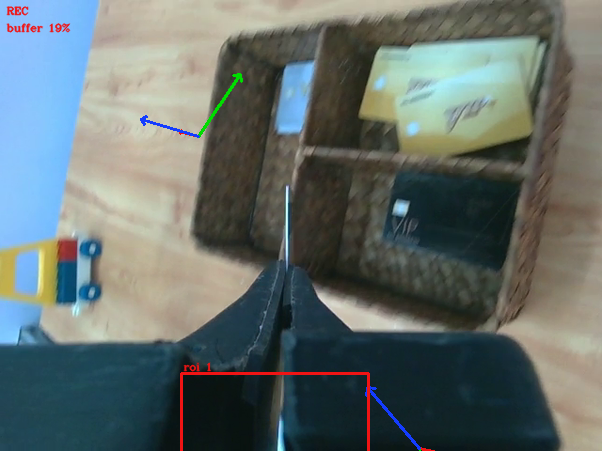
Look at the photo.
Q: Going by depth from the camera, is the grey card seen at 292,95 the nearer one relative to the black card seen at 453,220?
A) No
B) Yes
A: A
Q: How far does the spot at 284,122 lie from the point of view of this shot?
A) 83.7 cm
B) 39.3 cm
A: B
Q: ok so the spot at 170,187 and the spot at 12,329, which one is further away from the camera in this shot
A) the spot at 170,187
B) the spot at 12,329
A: B
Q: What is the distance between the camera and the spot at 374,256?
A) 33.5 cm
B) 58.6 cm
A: A
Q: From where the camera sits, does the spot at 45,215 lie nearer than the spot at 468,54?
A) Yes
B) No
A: B
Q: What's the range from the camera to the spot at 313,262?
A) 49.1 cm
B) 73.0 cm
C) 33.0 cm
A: C
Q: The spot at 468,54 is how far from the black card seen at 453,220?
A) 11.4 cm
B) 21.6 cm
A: A
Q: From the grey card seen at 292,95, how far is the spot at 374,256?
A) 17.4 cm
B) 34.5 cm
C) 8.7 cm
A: A
